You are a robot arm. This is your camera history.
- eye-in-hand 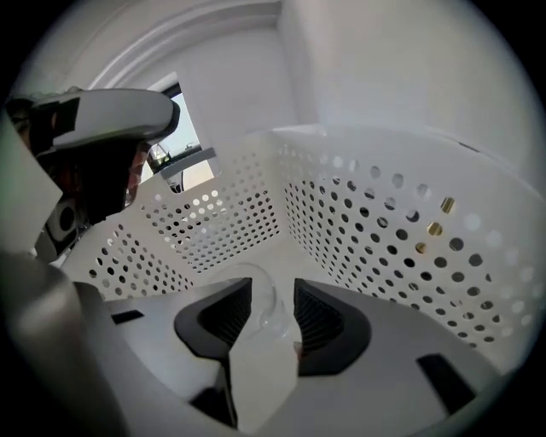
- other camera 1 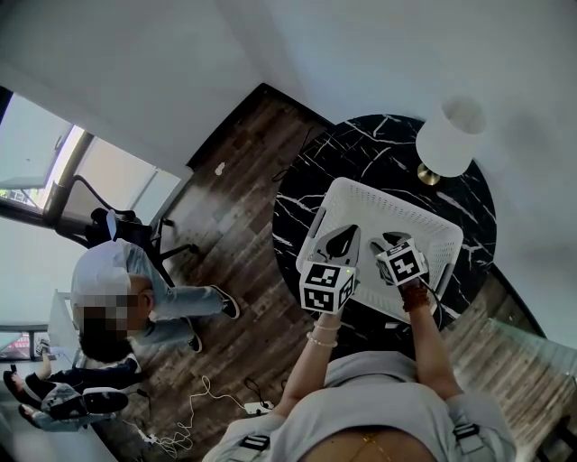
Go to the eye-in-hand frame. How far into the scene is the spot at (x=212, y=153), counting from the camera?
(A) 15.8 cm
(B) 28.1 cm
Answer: A
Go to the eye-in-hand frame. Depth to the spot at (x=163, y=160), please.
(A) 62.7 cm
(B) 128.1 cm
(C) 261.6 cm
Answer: B
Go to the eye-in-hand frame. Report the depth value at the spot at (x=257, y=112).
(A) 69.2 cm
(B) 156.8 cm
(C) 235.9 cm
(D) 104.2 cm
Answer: D
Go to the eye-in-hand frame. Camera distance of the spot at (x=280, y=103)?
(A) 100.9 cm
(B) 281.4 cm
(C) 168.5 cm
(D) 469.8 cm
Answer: A
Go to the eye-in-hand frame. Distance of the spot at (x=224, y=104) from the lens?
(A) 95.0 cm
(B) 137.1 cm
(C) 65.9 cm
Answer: A
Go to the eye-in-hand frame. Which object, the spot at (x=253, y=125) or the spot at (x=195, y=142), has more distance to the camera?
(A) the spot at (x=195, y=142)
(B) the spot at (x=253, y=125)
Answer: A
